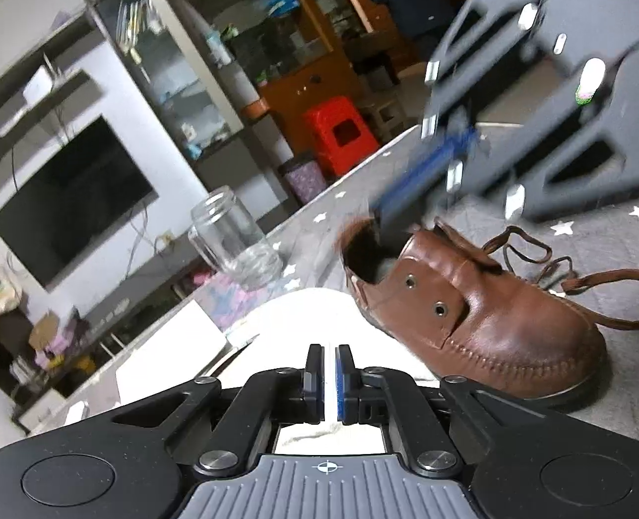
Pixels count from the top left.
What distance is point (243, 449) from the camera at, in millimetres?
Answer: 62 mm
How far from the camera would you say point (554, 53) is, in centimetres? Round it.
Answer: 10 cm
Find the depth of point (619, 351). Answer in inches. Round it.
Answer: 8 in
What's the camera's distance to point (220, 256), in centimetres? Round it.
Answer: 50 cm
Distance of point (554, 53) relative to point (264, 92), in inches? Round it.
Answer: 94 in
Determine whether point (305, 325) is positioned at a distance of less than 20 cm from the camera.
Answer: no
